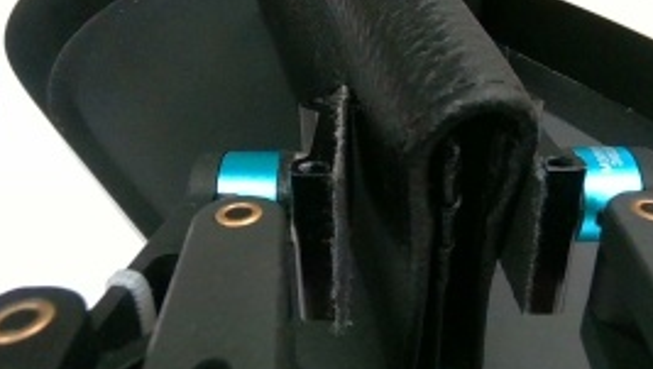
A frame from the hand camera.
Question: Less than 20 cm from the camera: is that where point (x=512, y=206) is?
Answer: Yes.

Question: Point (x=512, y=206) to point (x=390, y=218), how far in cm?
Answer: 2.1 cm.

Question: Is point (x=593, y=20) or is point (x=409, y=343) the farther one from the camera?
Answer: Point (x=593, y=20).

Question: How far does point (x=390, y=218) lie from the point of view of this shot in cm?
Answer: 9.5 cm.

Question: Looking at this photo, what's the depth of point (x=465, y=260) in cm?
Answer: 9.6 cm.

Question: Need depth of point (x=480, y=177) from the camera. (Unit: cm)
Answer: 8.4 cm.

